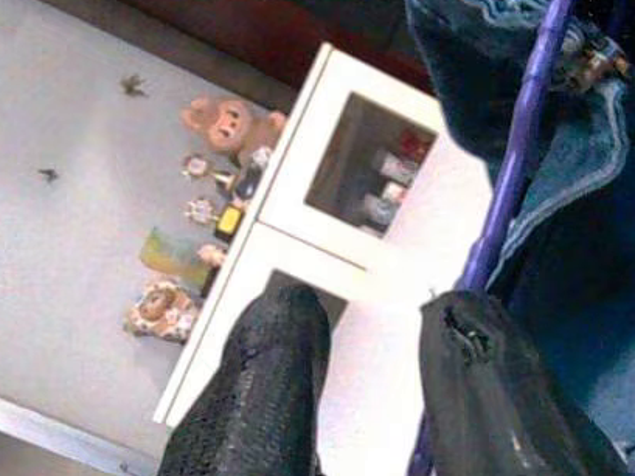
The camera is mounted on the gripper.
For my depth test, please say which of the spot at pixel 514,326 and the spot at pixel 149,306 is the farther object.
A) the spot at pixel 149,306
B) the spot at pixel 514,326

A)

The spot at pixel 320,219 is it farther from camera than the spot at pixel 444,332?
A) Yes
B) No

A)

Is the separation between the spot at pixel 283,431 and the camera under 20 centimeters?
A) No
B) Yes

B)

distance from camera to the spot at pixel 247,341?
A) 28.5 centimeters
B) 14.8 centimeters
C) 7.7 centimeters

C)

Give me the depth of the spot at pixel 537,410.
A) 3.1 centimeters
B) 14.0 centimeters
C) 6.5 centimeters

C)

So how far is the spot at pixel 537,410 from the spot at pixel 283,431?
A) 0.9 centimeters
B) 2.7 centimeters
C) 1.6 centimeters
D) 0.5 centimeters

B)

